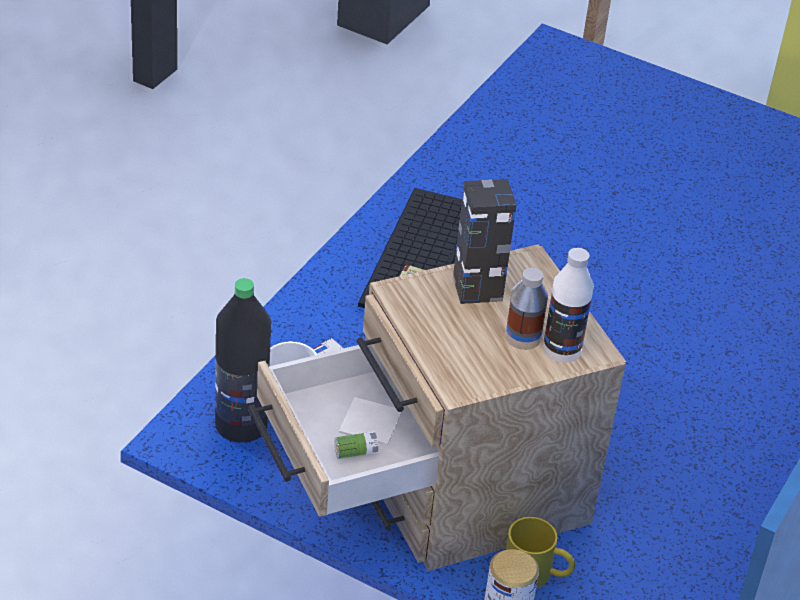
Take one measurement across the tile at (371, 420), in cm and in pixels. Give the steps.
Real size: about 7.8 cm
Edges: (346, 414), (394, 427)
Apparent size = sqrt((394 - 346)^2 + (427 - 414)^2) = 50 px
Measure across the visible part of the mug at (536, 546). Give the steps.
Real size: about 11.0 cm
Edges: (516, 520), (559, 576)
Apparent size = sqrt((559 - 516)^2 + (576 - 520)^2) = 71 px
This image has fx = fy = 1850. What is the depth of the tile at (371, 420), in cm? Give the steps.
Distance from the camera = focal length * real size / apparent size = 1850 * 7.8 / 50 = 288.6 cm
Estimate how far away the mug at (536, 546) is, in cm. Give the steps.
Distance from the camera = focal length * real size / apparent size = 1850 * 11.0 / 71 = 286.6 cm
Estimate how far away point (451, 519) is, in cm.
283.5
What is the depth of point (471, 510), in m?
2.841
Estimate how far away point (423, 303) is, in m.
2.830
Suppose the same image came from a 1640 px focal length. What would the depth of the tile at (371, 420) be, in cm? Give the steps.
Distance from the camera = focal length * real size / apparent size = 1640 * 7.8 / 50 = 255.8 cm
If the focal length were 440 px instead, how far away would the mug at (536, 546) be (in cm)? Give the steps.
Distance from the camera = focal length * real size / apparent size = 440 * 11.0 / 71 = 68.2 cm
